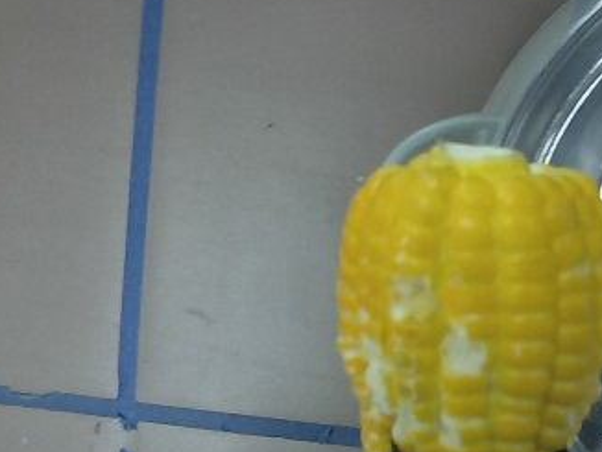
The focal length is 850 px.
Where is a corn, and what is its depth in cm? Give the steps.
Pixel: (475, 262)
Edge pixels: (351, 379), (599, 388)
Apparent size = sqrt((599 - 351)**2 + (388 - 379)**2) = 248 px
Physical size ~ 4.3 cm
Distance = focal length * physical size / apparent size = 850 * 4.3 / 248 = 14.7 cm
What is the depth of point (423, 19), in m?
0.402
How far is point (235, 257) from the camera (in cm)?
42.3
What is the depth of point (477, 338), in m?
0.137
